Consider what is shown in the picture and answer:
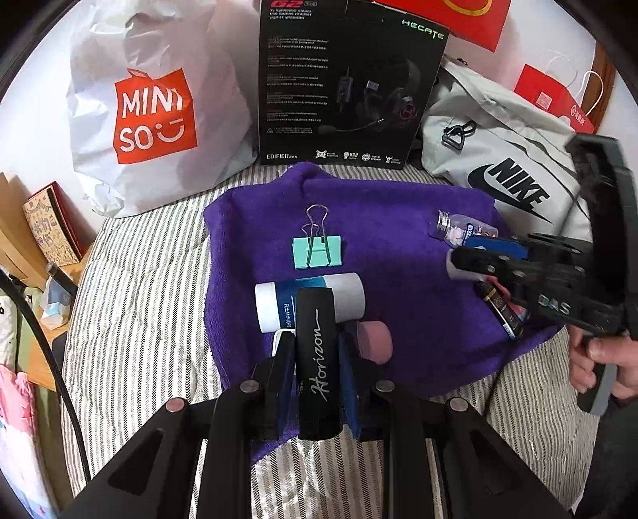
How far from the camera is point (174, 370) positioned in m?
0.162

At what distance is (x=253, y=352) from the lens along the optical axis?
16.1cm

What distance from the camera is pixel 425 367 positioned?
0.174 meters

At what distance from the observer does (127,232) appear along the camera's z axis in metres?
0.227

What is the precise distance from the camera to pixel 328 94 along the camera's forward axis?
0.722 ft

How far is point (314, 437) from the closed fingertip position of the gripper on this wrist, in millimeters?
52

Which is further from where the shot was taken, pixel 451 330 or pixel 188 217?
pixel 188 217

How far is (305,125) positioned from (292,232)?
14.2 cm

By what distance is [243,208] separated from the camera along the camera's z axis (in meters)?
0.217

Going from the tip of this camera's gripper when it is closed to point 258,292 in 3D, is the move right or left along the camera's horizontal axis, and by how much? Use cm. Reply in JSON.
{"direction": "left", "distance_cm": 3.8}

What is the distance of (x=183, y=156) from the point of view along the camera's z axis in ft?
0.625

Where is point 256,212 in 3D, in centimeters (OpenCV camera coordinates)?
(-5.6, -6.0, 22.0)

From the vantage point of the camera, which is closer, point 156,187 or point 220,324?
point 220,324

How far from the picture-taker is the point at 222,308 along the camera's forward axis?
0.513 feet

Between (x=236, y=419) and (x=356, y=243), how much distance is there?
198mm

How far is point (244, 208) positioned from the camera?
217mm

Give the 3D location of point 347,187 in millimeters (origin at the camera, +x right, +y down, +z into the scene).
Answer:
(33, -91, 238)

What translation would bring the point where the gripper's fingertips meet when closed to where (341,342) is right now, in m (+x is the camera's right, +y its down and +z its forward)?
(0.012, -0.004, -0.018)

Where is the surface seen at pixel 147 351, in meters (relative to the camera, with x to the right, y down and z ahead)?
(-0.142, 0.063, 0.165)

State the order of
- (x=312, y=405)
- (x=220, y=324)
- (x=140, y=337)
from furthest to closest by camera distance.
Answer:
(x=140, y=337)
(x=220, y=324)
(x=312, y=405)

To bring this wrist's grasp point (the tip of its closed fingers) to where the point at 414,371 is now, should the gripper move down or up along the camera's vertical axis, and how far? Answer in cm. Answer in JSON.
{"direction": "down", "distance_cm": 4.0}

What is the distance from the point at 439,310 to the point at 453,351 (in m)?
0.041

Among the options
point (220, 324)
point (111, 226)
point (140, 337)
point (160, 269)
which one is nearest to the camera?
point (220, 324)

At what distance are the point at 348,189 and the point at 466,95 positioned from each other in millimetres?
203

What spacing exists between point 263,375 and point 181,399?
0.108ft

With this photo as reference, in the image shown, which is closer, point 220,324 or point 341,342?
point 341,342

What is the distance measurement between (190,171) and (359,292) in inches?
8.12
